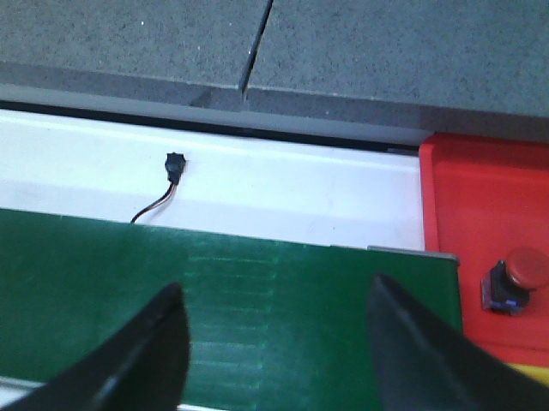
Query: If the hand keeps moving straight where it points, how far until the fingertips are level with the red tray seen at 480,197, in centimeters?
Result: Looking down the gripper's axis, the fingertips are behind the red tray seen at 480,197 by 32.9 centimeters.
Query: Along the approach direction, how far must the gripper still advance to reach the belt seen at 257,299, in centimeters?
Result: Along the tool axis, the belt seen at 257,299 sits beyond the tool tip by 19.4 centimeters.
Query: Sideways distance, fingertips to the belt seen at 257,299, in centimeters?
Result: Measured left/right from the fingertips, the belt seen at 257,299 sits 1.4 centimeters left.
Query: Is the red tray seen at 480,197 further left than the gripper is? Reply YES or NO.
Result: NO.
